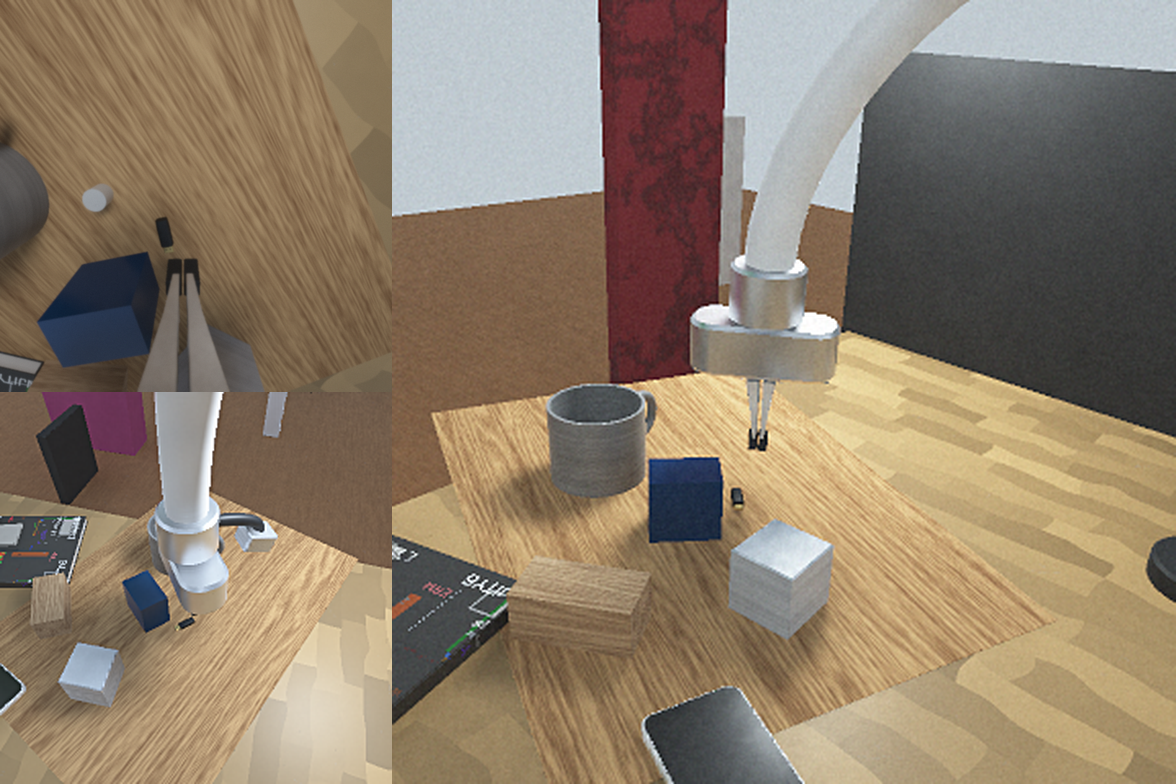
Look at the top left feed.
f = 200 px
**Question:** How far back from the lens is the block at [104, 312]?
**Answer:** 119 millimetres

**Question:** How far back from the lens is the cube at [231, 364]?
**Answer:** 178 millimetres

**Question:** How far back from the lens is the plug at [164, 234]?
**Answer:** 161 millimetres

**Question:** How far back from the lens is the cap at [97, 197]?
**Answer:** 140 millimetres

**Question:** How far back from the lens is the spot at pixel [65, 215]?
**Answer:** 160 millimetres

